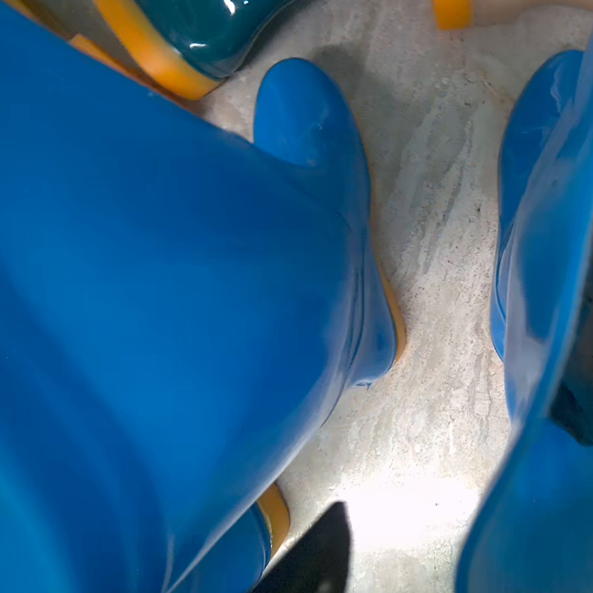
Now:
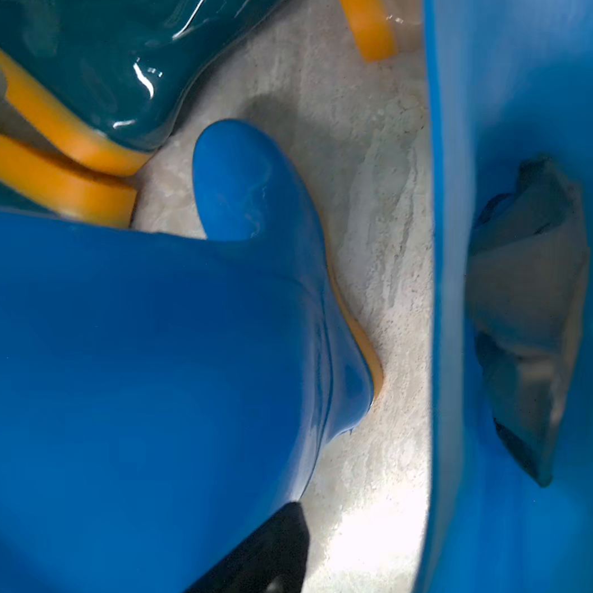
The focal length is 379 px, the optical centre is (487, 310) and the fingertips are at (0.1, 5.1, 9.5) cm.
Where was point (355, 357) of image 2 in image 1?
[385, 313]
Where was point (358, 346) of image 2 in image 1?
[388, 303]
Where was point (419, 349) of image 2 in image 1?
[445, 321]
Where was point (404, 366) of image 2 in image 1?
[428, 335]
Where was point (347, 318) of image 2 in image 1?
[381, 275]
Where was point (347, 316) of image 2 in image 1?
[381, 273]
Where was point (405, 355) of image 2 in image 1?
[431, 324]
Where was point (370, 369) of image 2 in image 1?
[396, 329]
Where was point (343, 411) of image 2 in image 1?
[367, 362]
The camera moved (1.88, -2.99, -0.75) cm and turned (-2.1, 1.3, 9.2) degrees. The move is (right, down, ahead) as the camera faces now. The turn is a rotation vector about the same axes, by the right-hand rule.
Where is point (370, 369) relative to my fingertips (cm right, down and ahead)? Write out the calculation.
Match in image 1: (396, 329)
Lens distortion: small, but non-square pixels can throw off triangulation
Estimated depth ≈ 32.0 cm
Right of the camera ≈ -9.9 cm
Down from the camera ≈ 4.6 cm
Offset = (right, down, depth) − fingertips = (-9.9, 4.6, 32.0) − (0.1, 5.1, 9.5) = (-10.0, -0.5, 22.5) cm
Between the fingers? no
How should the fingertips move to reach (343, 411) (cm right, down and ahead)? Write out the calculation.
Match in image 1: (367, 362)
Lens distortion: small, but non-square pixels can throw off triangulation
Estimated depth ≈ 25.8 cm
Right of the camera ≈ -9.8 cm
Down from the camera ≈ 6.4 cm
Offset = (right, down, depth) − fingertips = (-9.8, 6.4, 25.8) − (0.1, 5.1, 9.5) = (-9.9, 1.3, 16.3) cm
Between the fingers? no
